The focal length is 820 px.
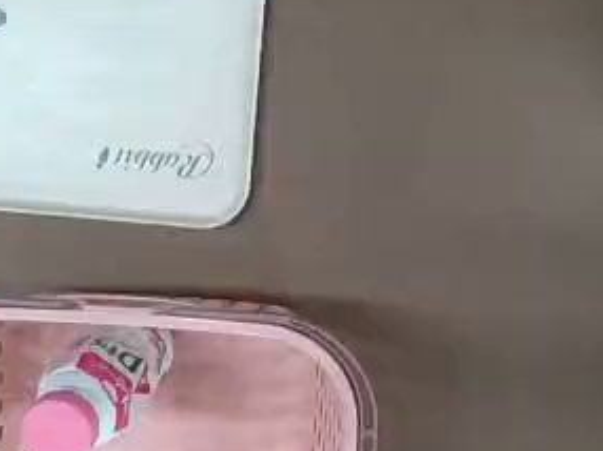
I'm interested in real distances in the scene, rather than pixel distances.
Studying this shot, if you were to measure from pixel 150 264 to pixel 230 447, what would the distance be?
6.19 inches

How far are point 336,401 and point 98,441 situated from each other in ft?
0.483

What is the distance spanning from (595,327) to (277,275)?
246 mm

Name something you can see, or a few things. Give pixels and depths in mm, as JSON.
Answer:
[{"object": "bottle", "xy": [91, 390], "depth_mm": 450}]

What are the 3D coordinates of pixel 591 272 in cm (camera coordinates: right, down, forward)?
(21.9, 3.7, 62.2)

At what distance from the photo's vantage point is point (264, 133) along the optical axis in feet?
2.013

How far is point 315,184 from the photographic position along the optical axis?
24.28 inches

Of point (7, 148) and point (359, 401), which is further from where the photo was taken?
point (7, 148)

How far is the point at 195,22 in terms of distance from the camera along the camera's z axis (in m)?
0.604

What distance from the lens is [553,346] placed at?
0.628 m

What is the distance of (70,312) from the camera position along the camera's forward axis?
45.5cm

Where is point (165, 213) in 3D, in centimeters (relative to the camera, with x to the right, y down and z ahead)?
(-10.3, -0.8, 61.8)

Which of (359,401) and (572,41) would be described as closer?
(359,401)

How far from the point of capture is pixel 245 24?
0.604 meters

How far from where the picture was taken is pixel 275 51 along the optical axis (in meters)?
0.608

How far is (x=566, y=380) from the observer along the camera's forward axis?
630 mm

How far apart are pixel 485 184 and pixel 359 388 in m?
0.225

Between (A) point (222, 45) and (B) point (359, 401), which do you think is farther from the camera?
(A) point (222, 45)
